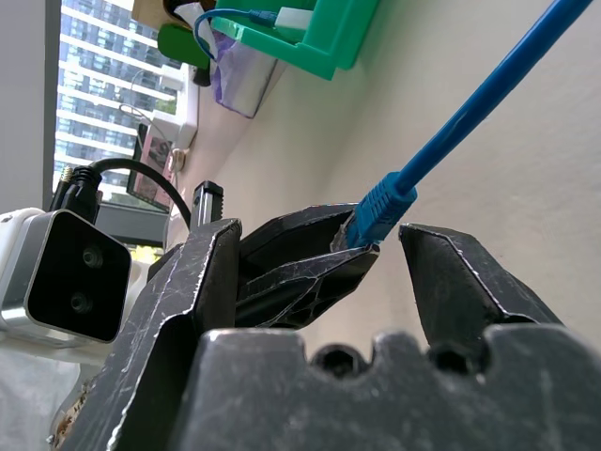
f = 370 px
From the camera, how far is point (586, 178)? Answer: 12.2 cm
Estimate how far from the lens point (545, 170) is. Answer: 13.4 cm
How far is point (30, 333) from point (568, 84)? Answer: 21.3 cm
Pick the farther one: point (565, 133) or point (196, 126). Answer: point (196, 126)
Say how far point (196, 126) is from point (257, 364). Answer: 62.7 cm
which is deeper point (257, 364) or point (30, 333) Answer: point (30, 333)
